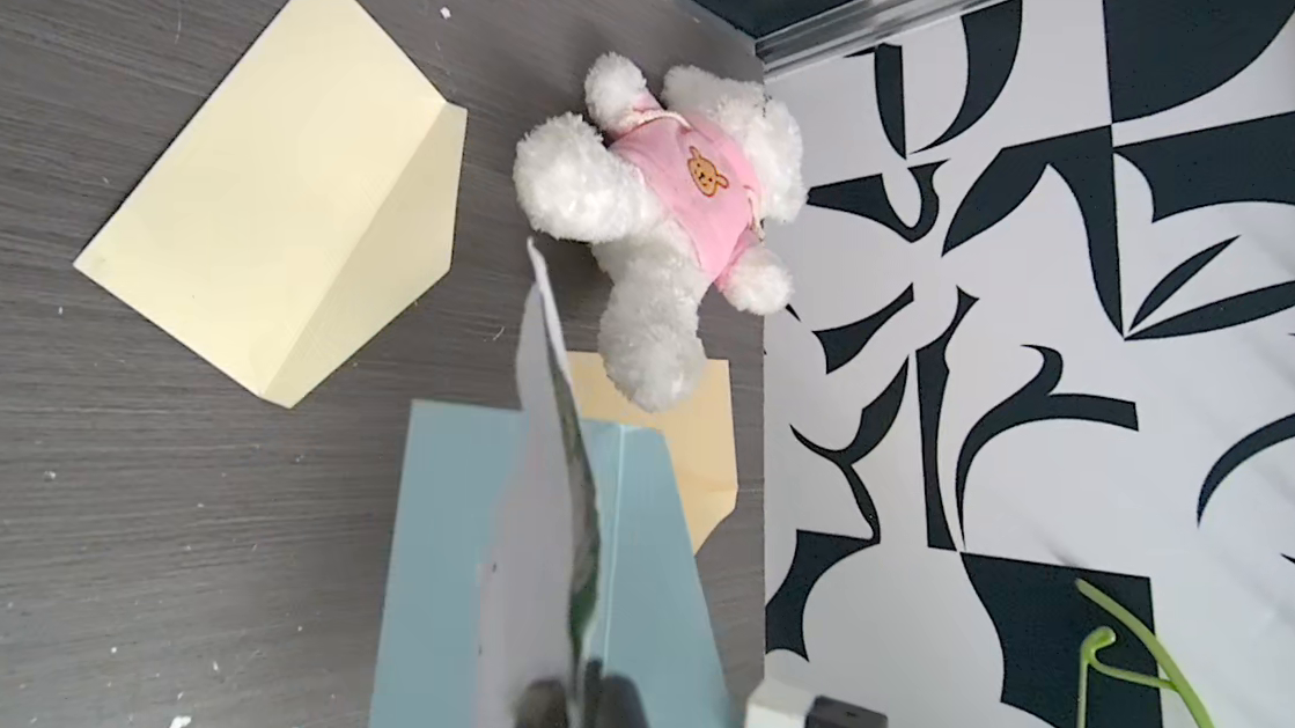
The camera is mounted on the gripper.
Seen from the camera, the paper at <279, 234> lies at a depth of 0.44 metres.
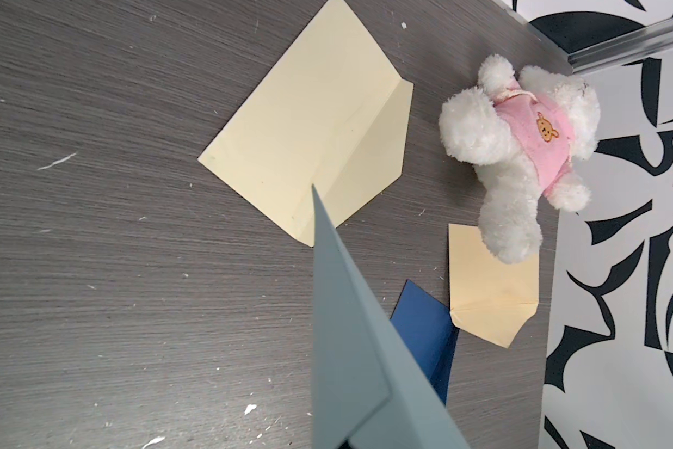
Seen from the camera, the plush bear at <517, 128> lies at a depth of 0.45 metres.
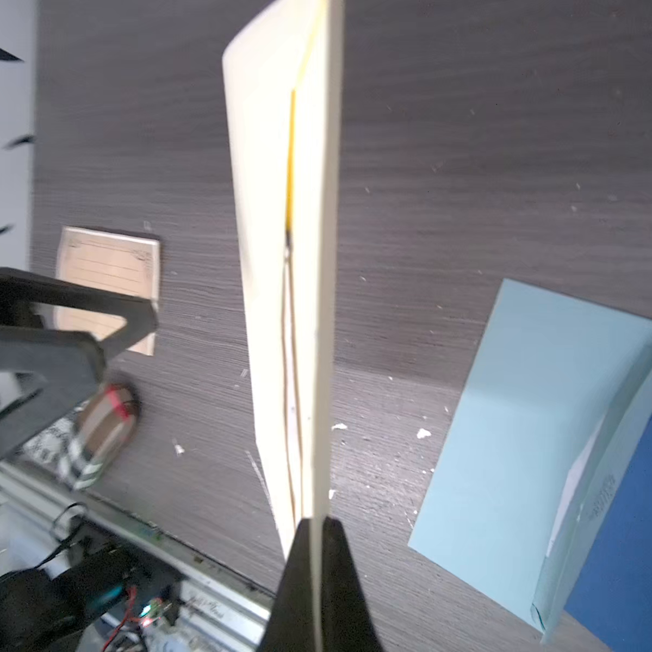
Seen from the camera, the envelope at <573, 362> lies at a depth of 0.25 metres.
